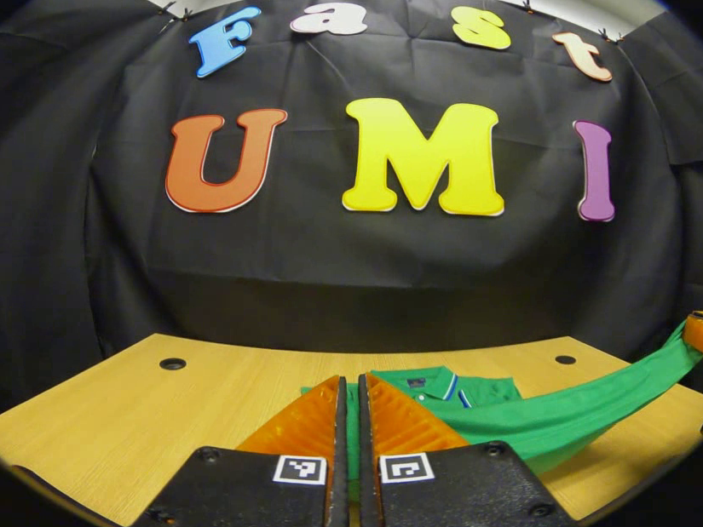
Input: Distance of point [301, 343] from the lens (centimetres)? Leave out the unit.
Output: 58.0
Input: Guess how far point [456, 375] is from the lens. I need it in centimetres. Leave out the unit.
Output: 44.9
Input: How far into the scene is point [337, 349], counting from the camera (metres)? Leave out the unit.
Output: 0.579
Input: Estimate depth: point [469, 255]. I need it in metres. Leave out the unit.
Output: 0.520
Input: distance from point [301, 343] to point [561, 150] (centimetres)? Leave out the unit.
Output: 81.1
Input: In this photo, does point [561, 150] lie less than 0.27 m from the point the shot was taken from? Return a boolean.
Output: False
